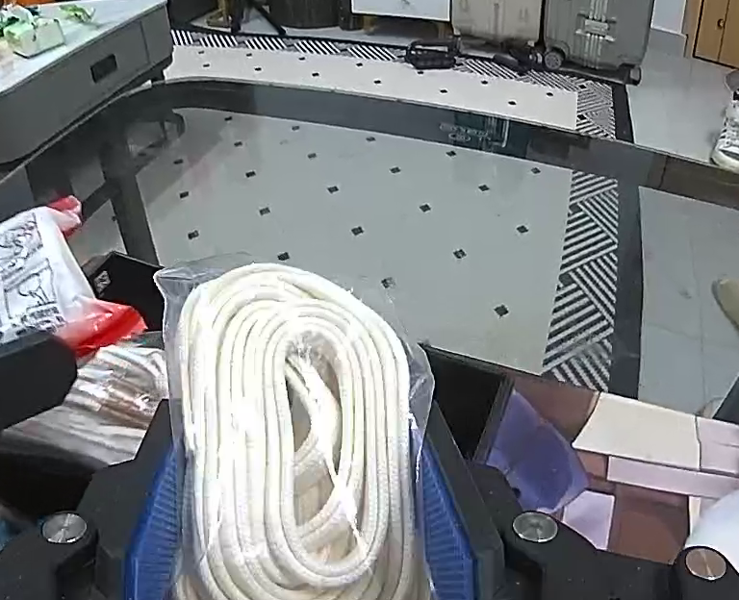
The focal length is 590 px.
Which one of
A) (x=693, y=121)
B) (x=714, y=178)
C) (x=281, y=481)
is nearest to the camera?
(x=281, y=481)

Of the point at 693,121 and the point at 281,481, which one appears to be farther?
the point at 693,121

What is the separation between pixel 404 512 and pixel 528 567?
0.117ft

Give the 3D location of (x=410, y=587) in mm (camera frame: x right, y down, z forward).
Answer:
(9, 55, 105)

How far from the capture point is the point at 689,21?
74.09 inches

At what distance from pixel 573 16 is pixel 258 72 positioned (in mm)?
1008

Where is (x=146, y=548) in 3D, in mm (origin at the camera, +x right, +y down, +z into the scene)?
(-32, 37, 77)

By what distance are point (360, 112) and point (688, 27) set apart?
2070mm

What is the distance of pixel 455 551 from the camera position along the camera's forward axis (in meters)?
0.08

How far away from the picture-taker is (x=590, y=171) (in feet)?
1.57

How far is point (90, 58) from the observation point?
39.91 inches

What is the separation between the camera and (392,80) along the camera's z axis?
5.401 ft

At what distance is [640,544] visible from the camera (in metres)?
0.22

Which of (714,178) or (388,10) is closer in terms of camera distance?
(714,178)

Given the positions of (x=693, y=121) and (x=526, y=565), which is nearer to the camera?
(x=526, y=565)

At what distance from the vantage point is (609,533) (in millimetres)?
227

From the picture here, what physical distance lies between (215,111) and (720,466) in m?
0.53

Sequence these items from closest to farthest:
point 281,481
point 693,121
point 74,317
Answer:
point 281,481
point 74,317
point 693,121

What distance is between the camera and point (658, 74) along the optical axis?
1.79 metres

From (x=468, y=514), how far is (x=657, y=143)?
1.60 m

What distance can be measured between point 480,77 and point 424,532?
175.4 centimetres

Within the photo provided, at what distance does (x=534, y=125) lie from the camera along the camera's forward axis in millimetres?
505

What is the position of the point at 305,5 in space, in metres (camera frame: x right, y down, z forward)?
(-0.212, -1.071, 1.949)
